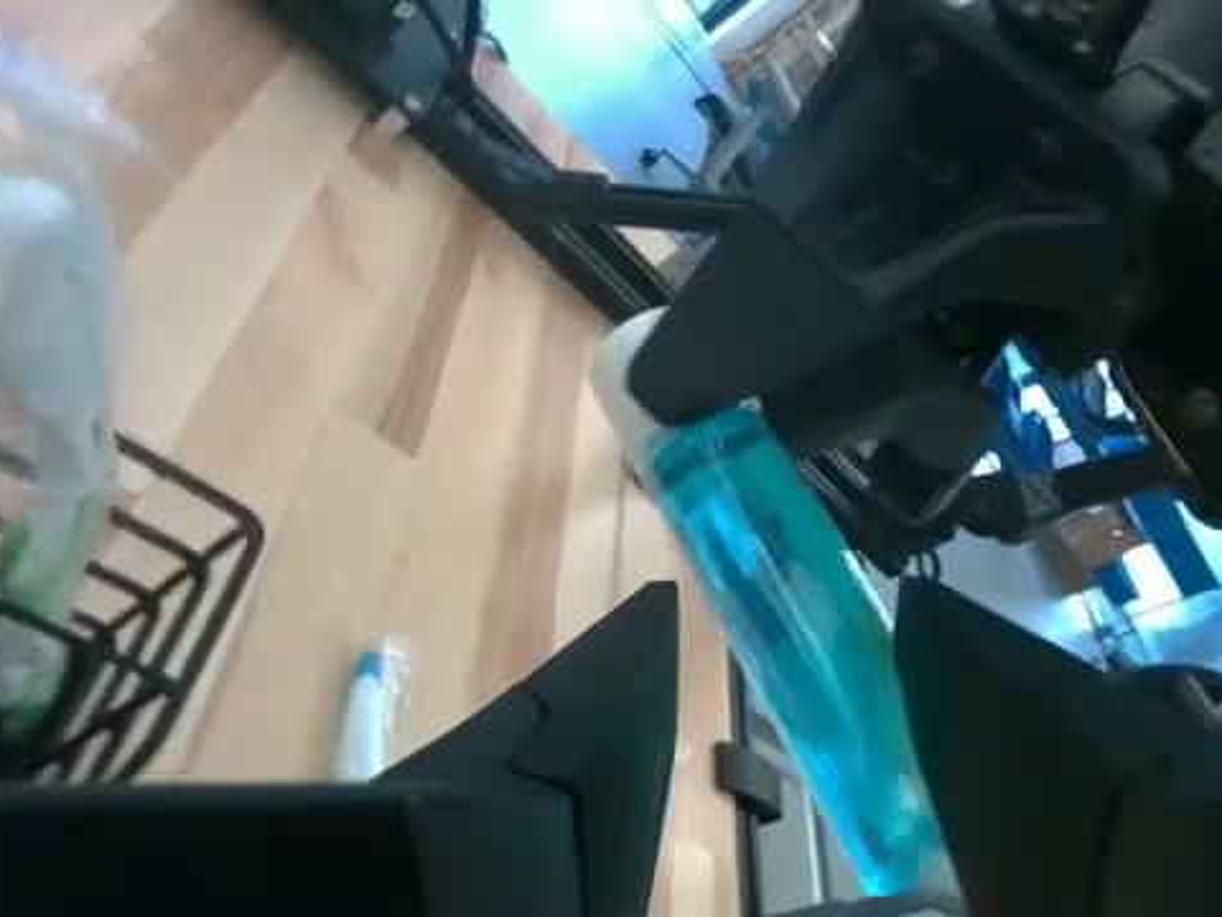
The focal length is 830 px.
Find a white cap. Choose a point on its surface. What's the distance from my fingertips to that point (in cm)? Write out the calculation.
Where the fingertips would meet: pixel (797, 610), depth ≈ 11.0 cm
White cap: pixel (632, 424), depth ≈ 12.8 cm
Ahead = object depth - fingertip depth = 12.8 - 11.0 = 1.8 cm
Right of the fingertips ≈ -2.4 cm
Down from the fingertips ≈ -2.6 cm
Distance = √(ahead² + right² + down²) = √(1.8² + (-2.4)² + (-2.6)²) = 4.0 cm
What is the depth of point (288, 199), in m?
0.37
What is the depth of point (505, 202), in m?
0.51
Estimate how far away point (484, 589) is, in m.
0.36
